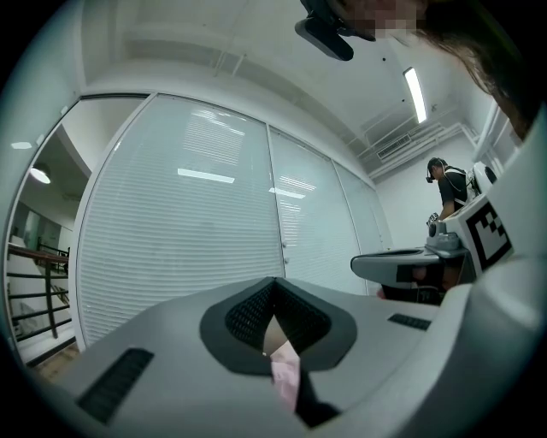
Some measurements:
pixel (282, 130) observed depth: 48.4 in
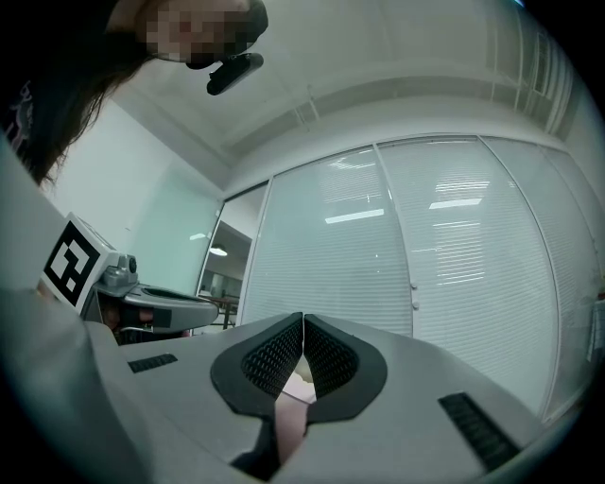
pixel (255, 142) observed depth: 80.0 in
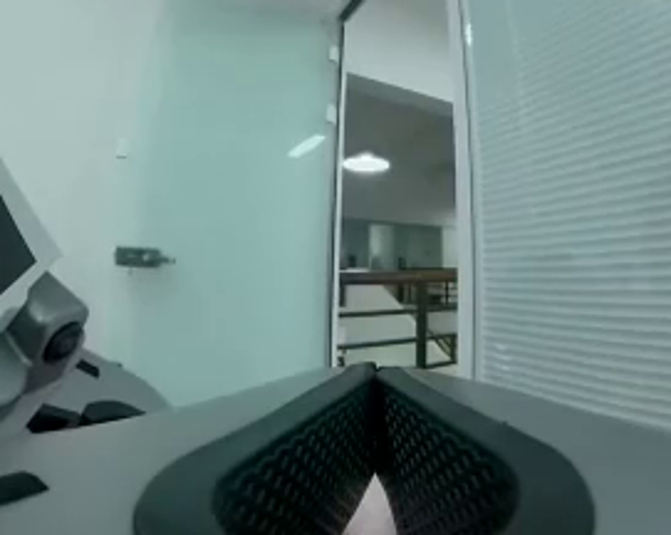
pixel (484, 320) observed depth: 33.1 in
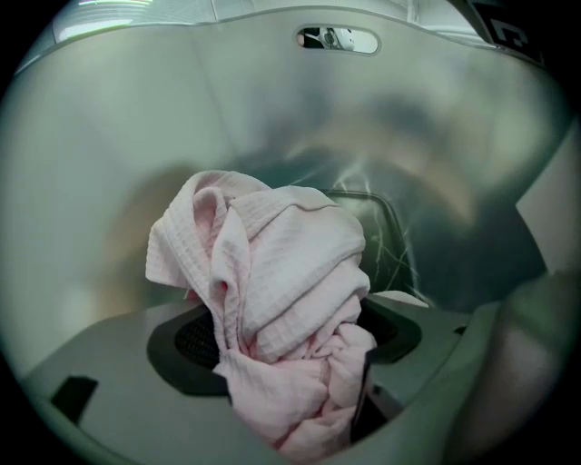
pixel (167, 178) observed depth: 9.0 in
